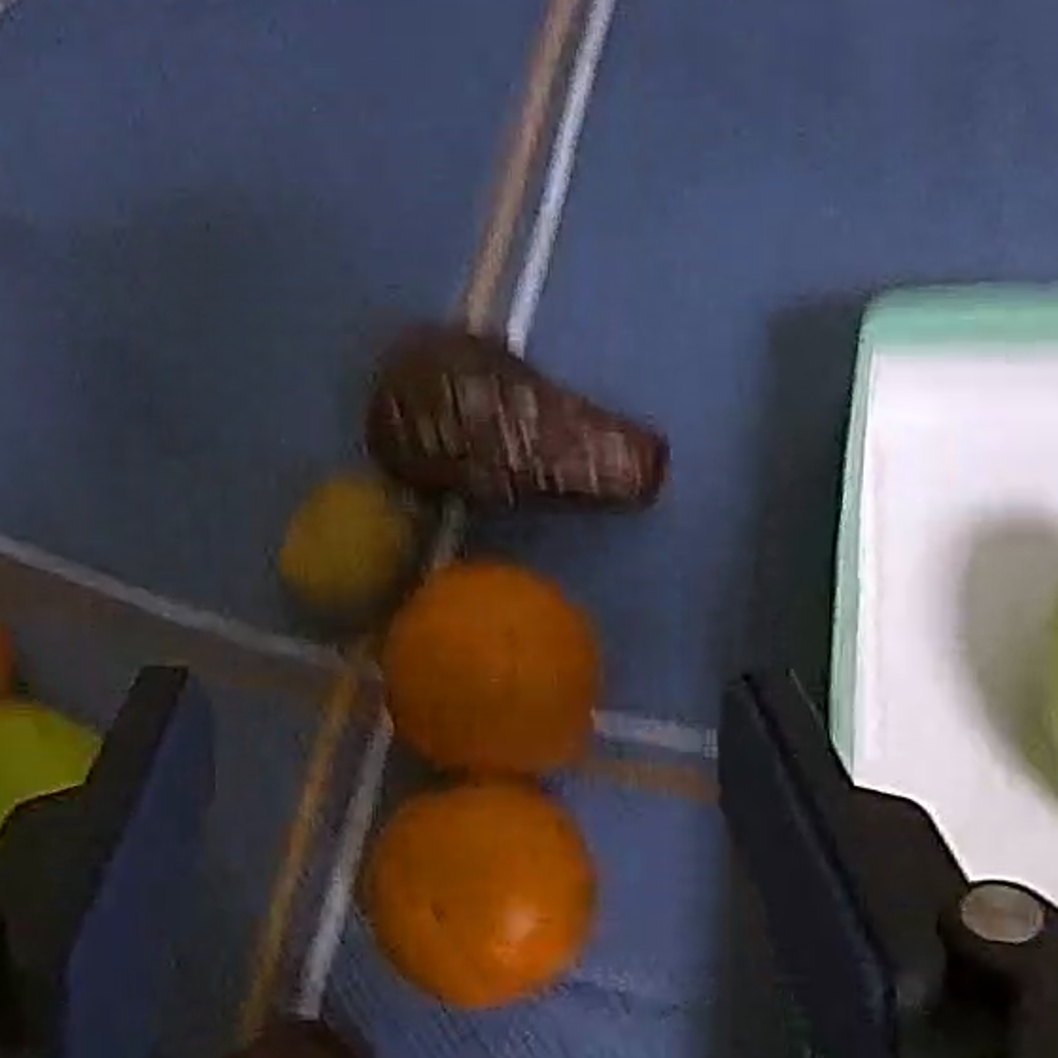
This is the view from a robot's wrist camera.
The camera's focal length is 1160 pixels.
Would a gripper nudging the blue plaid cloth at <839, 80> straight to the image's vertical midline push it right or left? left
From the viewpoint of someone looking back toward the camera, is the blue plaid cloth at <839, 80> on their right or left? left
